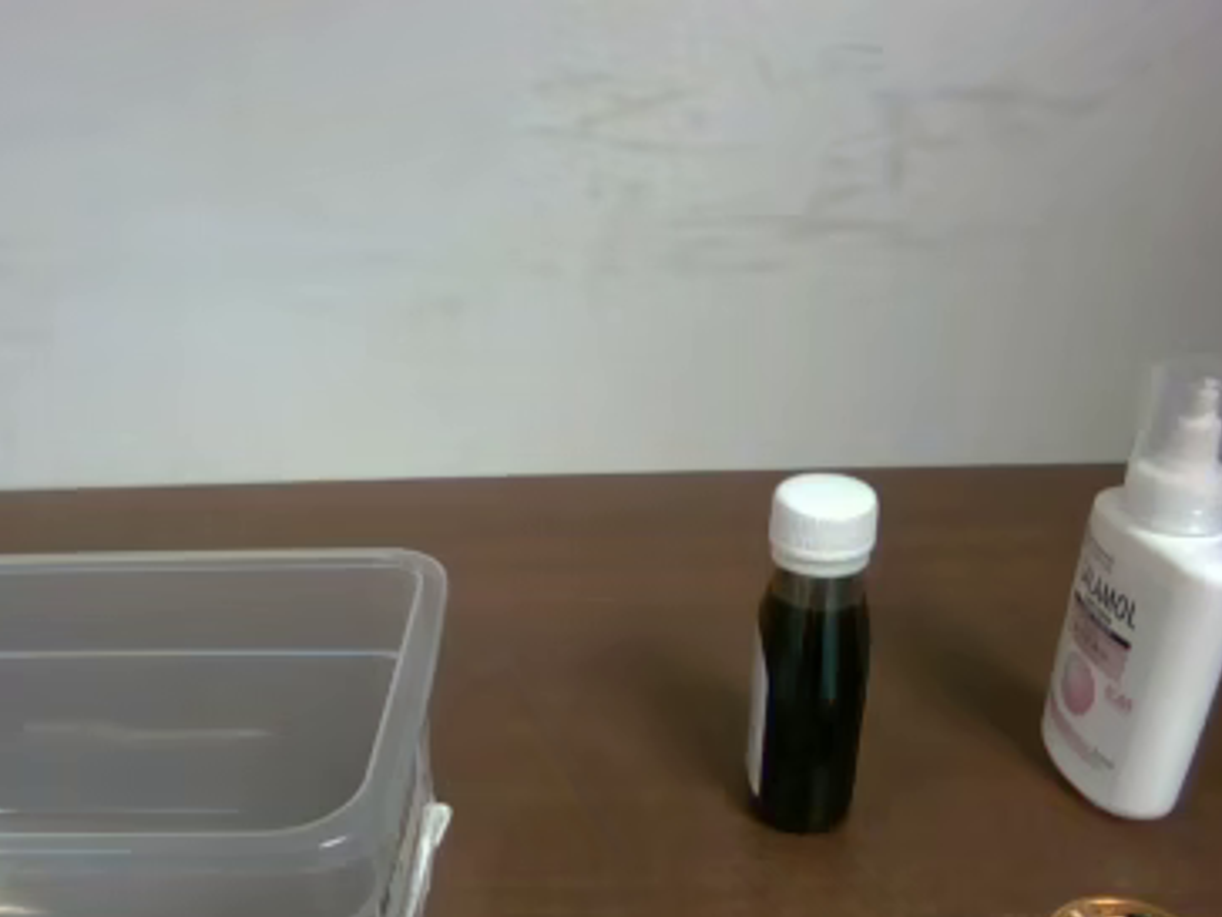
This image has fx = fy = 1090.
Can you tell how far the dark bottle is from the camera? approximately 30.8 centimetres
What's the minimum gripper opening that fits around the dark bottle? approximately 3.3 centimetres
